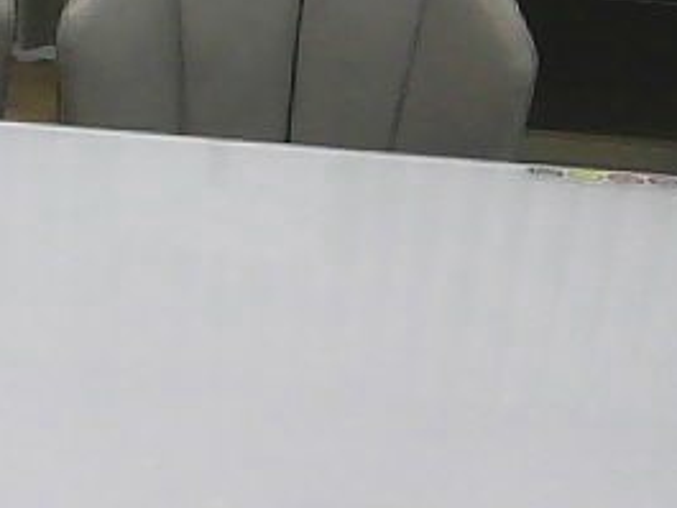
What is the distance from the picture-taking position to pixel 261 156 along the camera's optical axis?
89.4 centimetres

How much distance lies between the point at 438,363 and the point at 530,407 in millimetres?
52

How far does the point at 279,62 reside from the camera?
1.336 m

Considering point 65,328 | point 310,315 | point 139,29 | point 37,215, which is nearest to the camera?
point 65,328

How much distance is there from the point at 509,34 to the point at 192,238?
1.941 ft

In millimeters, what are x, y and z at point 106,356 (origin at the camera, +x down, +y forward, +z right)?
(48, 576, -108)

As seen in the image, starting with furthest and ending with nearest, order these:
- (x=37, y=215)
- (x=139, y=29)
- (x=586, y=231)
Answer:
(x=139, y=29) → (x=586, y=231) → (x=37, y=215)

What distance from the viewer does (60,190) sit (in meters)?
0.780

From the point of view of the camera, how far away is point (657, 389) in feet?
2.011

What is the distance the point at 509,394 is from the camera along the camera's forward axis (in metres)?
0.589

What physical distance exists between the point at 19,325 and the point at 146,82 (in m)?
0.712

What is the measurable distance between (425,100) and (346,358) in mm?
718

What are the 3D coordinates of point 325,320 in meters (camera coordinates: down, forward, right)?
(0.034, 0.644, -0.007)

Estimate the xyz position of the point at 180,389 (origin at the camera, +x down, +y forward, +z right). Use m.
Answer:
(0.060, 0.555, -0.070)

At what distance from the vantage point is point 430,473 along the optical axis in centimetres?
51.5

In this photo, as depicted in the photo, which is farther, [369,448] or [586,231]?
[586,231]

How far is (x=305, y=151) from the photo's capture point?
0.913m

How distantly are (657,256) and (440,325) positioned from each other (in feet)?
0.622

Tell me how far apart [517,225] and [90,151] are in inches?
11.47

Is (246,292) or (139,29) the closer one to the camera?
(246,292)

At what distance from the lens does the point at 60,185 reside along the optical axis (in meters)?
0.790

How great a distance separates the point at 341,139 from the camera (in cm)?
133.1
